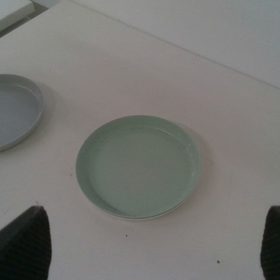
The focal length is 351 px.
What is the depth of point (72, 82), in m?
0.67
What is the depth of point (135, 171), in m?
0.54
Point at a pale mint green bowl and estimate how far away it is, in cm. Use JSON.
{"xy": [139, 165], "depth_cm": 54.3}
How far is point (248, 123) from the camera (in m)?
0.59
